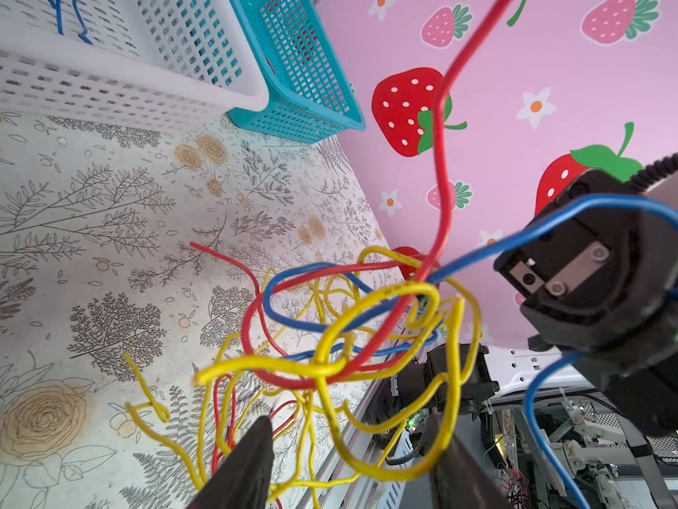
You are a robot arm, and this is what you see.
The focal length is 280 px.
(1) Calculate the gripper-frame translation, excluding approach, that aligns the gripper with the white basket at <25, 68>. Reply in plain English.
Solution: Just 0.19 metres to the left and 0.11 metres up.
(2) would 0.22 metres of forward travel leave the gripper short of the white basket at <25, 68>
Solution: no
